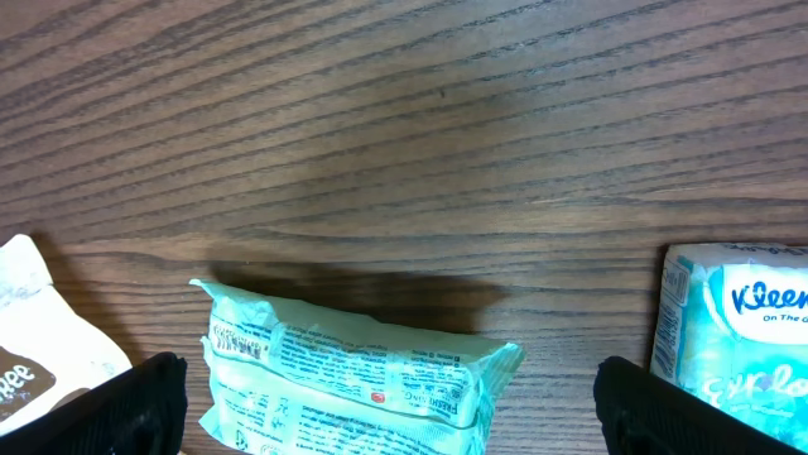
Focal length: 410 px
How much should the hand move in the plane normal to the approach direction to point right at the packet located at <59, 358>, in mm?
160 left and 64 down
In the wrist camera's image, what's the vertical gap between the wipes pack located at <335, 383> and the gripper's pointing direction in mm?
44 down
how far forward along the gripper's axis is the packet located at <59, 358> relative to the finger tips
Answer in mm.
74
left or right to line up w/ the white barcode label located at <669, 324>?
right
